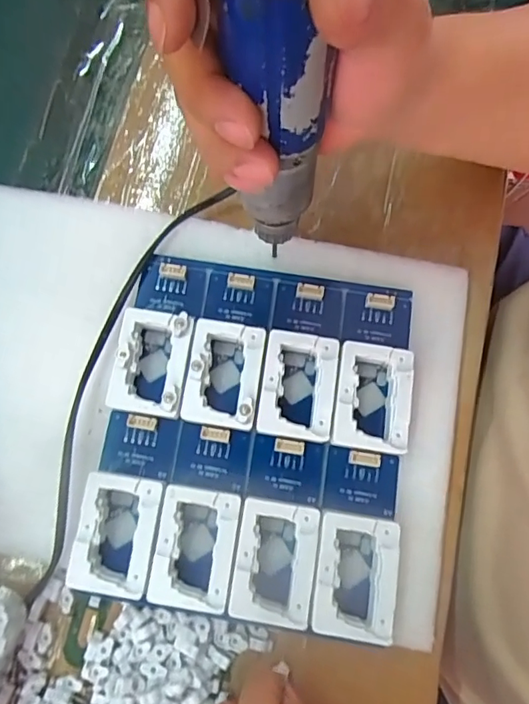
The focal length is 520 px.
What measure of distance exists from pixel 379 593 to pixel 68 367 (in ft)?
0.68

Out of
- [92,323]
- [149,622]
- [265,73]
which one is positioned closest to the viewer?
[265,73]

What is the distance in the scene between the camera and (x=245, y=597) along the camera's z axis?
26.5cm

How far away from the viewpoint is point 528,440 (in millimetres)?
290

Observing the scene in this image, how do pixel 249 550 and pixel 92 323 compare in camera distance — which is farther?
pixel 92 323

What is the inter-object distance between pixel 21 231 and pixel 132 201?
72 millimetres

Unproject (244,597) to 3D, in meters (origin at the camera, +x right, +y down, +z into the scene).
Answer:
(-0.011, 0.121, 0.265)

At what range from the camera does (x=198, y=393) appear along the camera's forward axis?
0.933 ft

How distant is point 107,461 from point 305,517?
112mm

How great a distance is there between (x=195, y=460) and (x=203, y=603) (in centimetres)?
7.0

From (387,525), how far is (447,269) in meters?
0.15

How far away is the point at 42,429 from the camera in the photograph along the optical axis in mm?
296

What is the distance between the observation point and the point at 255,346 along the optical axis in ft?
0.95

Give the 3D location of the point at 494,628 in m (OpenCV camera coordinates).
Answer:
(0.120, 0.144, 0.288)

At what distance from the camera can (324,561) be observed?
0.27m

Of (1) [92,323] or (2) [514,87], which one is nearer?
(2) [514,87]

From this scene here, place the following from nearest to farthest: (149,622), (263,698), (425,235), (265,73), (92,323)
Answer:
1. (265,73)
2. (263,698)
3. (149,622)
4. (92,323)
5. (425,235)

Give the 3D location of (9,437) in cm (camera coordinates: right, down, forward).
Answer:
(-14.7, 4.8, 29.6)

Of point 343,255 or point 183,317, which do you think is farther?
point 343,255

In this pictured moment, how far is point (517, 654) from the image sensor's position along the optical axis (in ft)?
0.91

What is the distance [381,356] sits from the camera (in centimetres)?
29.3

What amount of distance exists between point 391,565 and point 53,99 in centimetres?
36.2

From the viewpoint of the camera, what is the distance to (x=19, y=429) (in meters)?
0.30
